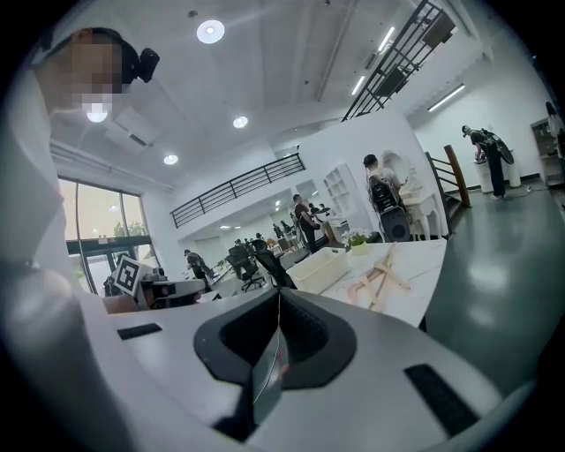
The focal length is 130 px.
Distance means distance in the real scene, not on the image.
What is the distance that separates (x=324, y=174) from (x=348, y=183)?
136.4 centimetres

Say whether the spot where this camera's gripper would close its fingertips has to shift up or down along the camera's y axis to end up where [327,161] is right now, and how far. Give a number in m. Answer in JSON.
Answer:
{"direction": "up", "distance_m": 1.867}

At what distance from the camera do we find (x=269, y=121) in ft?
15.940

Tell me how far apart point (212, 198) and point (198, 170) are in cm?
149.0

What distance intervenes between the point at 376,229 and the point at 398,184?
1.689 metres

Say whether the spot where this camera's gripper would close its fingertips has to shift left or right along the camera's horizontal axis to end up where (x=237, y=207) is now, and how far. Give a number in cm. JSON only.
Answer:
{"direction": "left", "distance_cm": 174.0}

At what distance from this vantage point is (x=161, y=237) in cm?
404.0

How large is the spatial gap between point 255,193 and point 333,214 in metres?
3.021

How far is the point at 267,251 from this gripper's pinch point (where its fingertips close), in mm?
1433

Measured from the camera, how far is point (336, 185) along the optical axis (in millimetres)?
3348

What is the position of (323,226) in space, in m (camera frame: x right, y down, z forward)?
(1.359, 0.074, 4.179)

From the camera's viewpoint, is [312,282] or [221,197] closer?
[312,282]

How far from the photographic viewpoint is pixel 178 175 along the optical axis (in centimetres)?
491.9

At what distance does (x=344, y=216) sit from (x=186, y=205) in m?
5.877

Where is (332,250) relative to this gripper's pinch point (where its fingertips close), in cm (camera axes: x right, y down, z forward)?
(37.6, 13.6, 81.2)

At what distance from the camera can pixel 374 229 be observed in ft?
9.096

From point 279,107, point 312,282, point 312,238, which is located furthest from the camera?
point 279,107

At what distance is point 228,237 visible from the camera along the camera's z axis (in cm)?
584.7

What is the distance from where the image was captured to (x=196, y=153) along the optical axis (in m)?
4.614

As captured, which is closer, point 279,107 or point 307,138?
point 307,138

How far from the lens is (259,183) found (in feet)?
16.879

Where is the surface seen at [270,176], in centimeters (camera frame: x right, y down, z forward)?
(-43.7, -194.6, 519.8)

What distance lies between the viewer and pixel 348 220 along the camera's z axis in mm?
2847

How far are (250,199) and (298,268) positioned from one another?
4.575m

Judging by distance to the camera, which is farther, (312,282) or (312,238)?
(312,238)

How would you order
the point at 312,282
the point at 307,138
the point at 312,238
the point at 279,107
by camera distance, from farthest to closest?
the point at 279,107 > the point at 307,138 > the point at 312,238 > the point at 312,282

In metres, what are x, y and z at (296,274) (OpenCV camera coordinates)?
(0.106, 0.359, 0.918)
